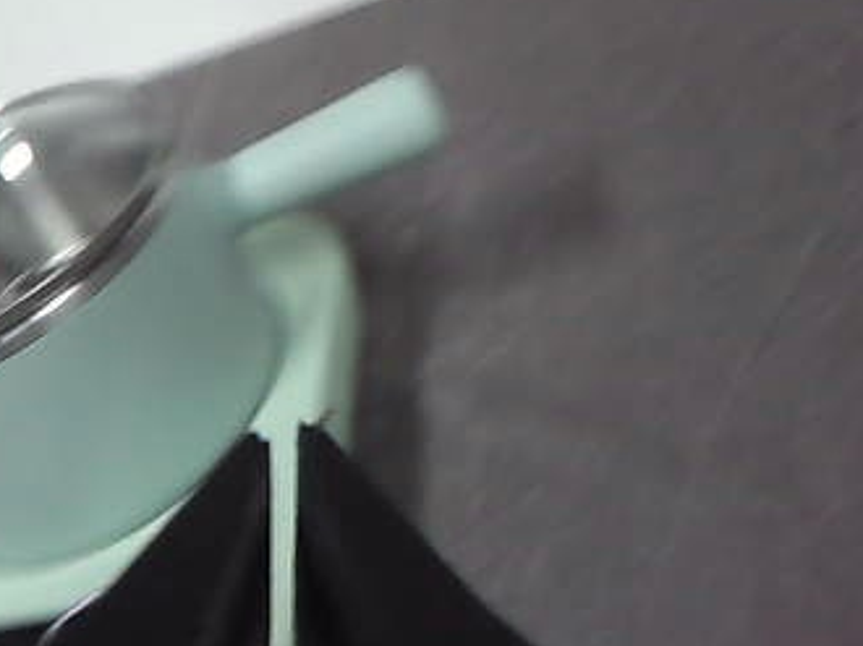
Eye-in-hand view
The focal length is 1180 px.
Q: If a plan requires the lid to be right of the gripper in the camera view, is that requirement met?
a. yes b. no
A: b. no
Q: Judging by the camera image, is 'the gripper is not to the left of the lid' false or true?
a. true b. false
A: a. true
